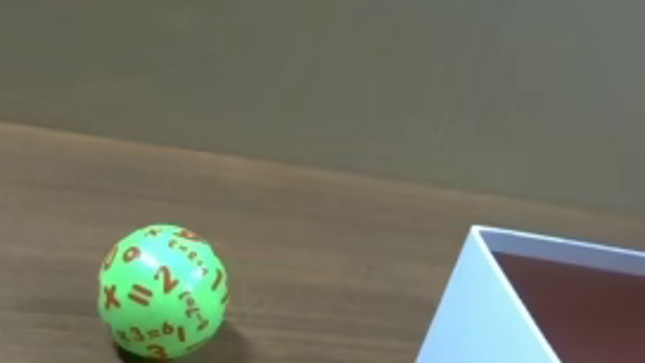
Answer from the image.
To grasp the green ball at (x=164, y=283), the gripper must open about 6 cm.
